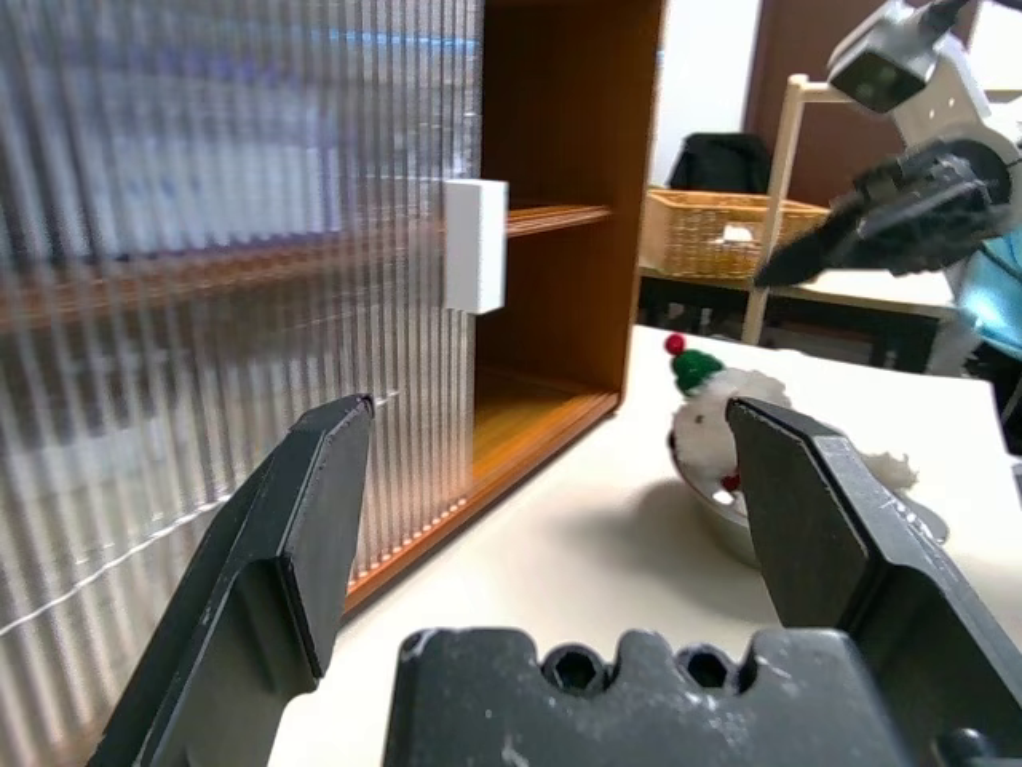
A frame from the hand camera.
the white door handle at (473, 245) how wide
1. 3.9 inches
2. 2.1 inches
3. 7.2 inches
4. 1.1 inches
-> 4.
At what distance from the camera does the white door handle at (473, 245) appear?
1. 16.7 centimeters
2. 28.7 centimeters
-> 2.
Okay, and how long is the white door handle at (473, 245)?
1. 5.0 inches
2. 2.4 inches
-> 2.
